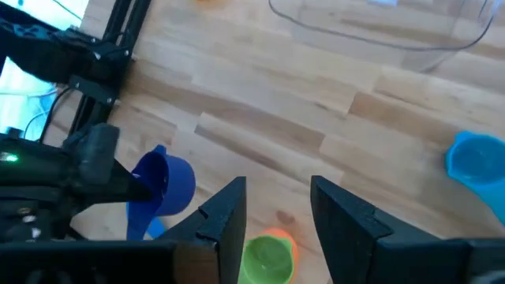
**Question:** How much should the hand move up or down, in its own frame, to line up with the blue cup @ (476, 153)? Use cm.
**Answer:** 7.2 centimeters down.

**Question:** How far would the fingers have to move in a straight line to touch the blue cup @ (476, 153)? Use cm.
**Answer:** 34.9 centimeters.

